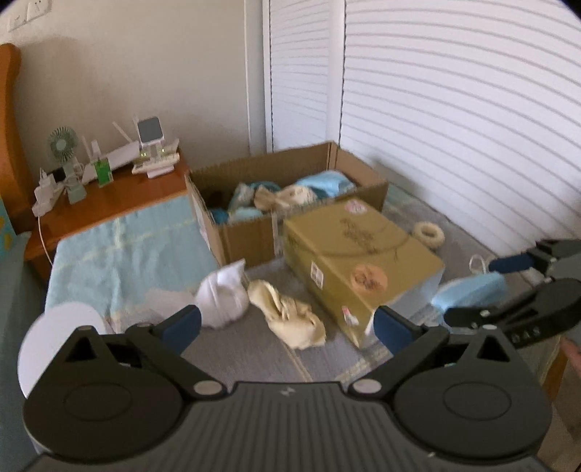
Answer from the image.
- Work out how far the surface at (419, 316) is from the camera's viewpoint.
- About 23.3 cm.
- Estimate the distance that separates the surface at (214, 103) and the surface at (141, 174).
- About 37.9 cm.
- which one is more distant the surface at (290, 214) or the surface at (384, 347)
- The surface at (290, 214).
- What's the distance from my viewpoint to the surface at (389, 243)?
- About 22.6 cm.
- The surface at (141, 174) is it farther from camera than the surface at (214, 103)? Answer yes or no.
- No.
